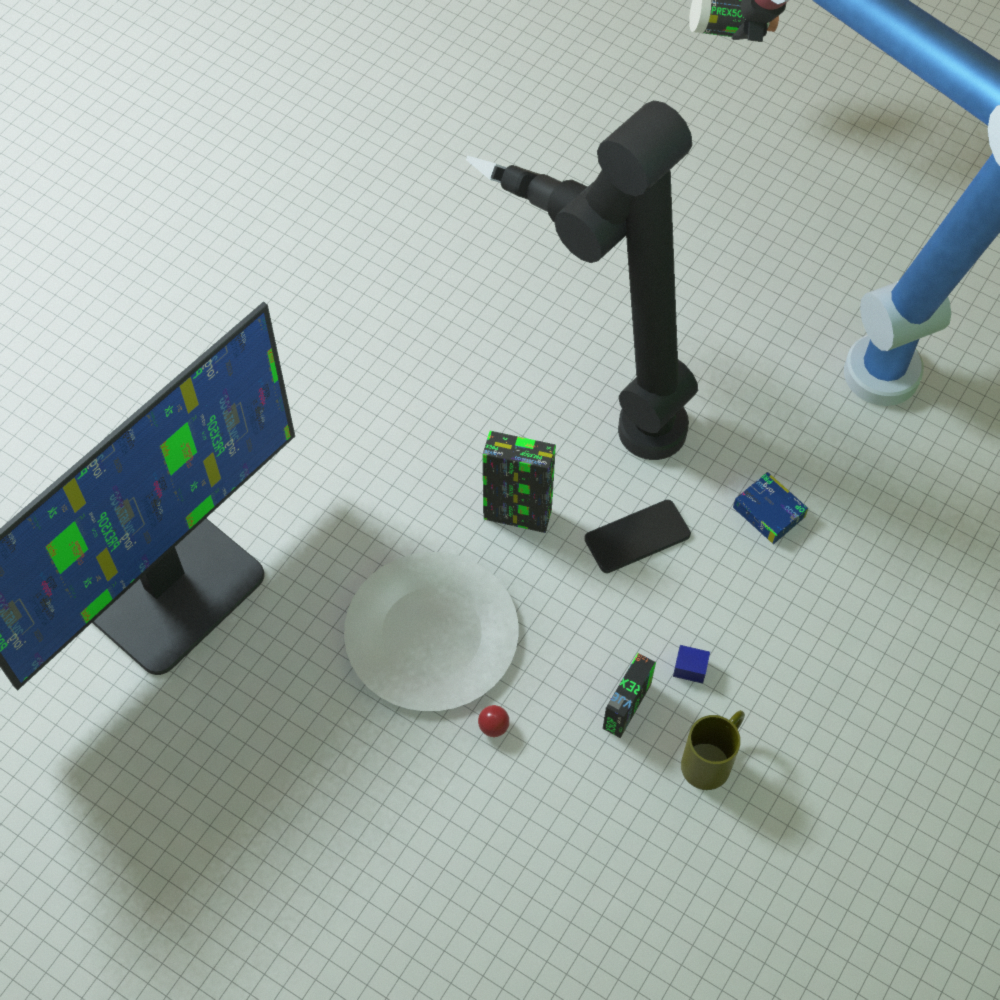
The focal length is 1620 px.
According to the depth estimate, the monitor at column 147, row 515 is 2.09 m from the camera.
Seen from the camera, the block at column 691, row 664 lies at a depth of 2.20 m.
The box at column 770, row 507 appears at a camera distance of 2.32 m.
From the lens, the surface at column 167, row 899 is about 2.08 m away.
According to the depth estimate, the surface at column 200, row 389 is 2.00 m from the camera.
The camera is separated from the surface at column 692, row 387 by 2.31 m.
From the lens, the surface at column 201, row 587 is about 2.28 m away.
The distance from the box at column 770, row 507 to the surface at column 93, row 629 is 0.97 m.
